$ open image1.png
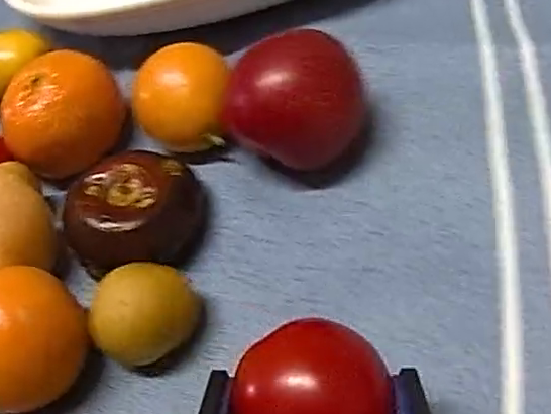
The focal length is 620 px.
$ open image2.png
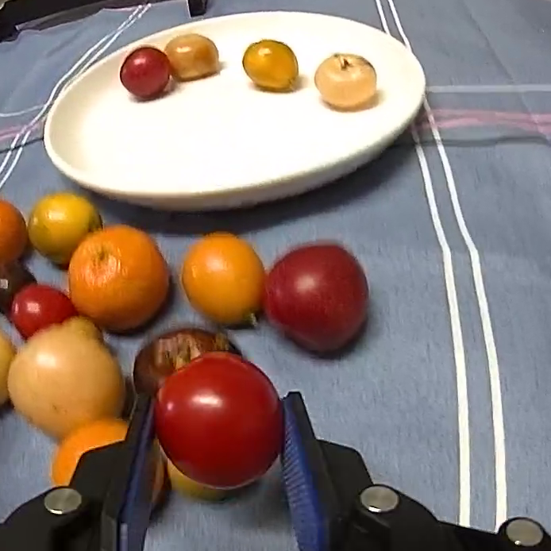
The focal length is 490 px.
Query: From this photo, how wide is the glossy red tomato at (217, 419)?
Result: My estimate is 2.9 centimetres.
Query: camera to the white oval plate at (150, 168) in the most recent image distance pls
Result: That's 29.7 centimetres.
